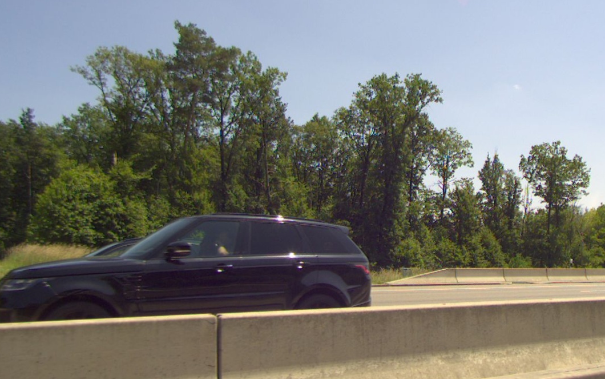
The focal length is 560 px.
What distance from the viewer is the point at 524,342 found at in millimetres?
5591

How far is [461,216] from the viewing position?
208 feet

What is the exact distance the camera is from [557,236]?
242 ft

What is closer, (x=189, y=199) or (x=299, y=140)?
(x=189, y=199)

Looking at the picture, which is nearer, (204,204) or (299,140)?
(204,204)

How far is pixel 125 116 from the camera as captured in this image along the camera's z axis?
50272 mm

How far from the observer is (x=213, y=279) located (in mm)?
7383

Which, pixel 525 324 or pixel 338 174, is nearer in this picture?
pixel 525 324

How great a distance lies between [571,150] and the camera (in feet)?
245

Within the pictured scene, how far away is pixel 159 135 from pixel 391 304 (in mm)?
54197

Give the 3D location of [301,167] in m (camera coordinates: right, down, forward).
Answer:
(-0.14, -2.76, 76.95)

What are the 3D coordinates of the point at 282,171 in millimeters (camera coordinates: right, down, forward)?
(-1987, -1755, 60581)

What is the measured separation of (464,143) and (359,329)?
71093 mm

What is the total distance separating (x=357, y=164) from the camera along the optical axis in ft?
243

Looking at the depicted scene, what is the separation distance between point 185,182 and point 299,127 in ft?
79.2

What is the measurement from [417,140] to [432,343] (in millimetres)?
66440

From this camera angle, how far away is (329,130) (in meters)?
71.6

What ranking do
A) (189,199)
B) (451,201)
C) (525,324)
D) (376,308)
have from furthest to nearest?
(451,201), (189,199), (525,324), (376,308)

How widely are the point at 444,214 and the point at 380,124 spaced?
2133 cm

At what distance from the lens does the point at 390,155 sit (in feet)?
192

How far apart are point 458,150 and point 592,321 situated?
73.9 m

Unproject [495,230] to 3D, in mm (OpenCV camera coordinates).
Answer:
(25294, 5127, 71628)

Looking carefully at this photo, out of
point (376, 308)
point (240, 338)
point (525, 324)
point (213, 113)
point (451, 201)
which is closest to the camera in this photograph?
point (240, 338)
